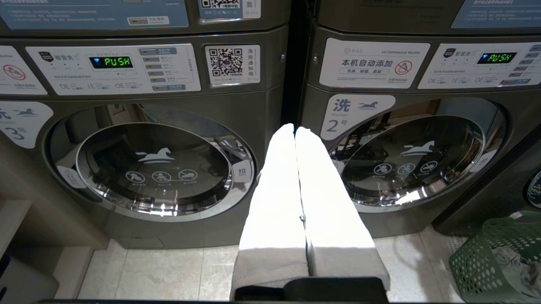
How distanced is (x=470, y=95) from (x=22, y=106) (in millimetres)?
989

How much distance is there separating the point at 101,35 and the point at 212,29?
0.186 m

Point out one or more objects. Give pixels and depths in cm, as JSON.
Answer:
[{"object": "green laundry basket", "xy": [485, 252], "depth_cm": 102.6}]

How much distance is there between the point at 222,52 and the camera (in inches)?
20.91

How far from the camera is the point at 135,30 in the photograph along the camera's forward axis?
0.475 meters

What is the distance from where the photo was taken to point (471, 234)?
1316mm

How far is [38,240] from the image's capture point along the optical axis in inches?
44.84

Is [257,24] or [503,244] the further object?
[503,244]

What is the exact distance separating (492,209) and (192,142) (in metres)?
1.195

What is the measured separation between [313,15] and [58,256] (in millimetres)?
1356

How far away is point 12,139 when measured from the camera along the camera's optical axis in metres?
0.691

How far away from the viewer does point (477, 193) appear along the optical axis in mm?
1076

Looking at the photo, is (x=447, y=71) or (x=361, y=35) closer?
(x=361, y=35)

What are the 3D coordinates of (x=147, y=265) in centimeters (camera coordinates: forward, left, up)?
(122.3, 53.9, -49.7)

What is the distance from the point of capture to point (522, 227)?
43.30 inches

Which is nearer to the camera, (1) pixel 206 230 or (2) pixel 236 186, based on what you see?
(2) pixel 236 186

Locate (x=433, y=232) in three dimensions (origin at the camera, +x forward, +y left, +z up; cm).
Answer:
(134.8, -77.4, -38.5)

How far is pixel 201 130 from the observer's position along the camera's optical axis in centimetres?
69.5
